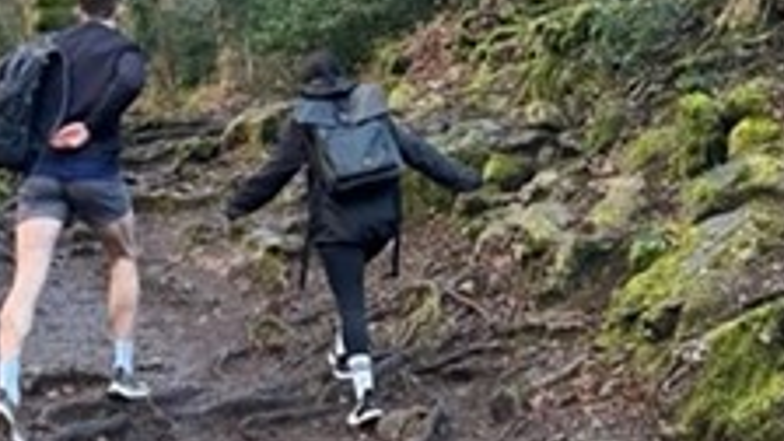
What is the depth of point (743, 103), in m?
8.99
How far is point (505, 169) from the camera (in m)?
10.59
